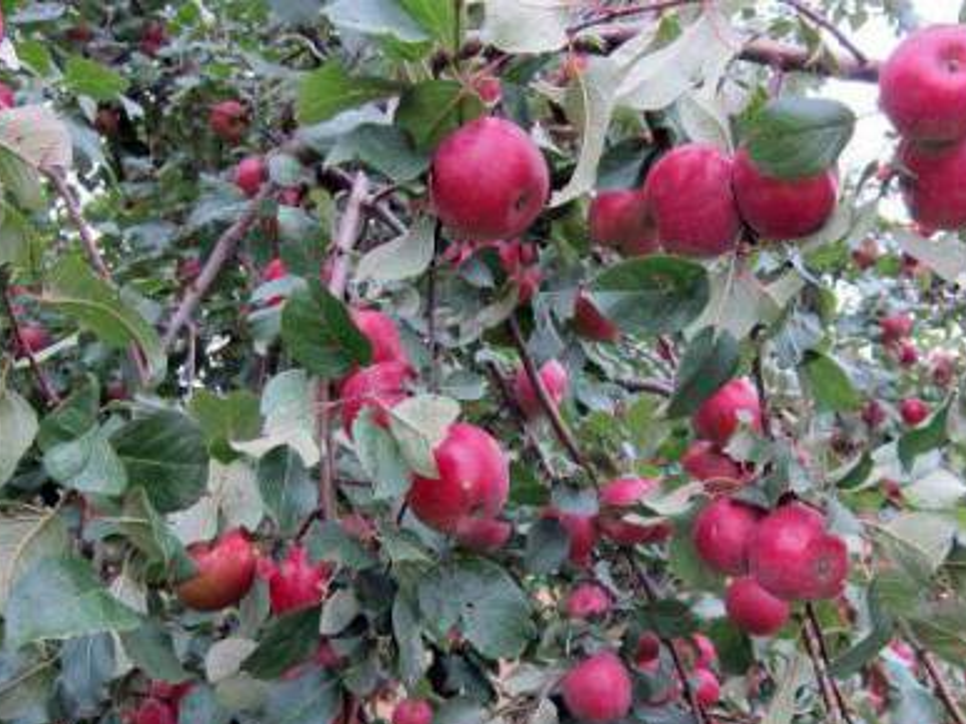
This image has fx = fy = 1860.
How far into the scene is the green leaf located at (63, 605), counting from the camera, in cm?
Estimated at 82.7 centimeters.

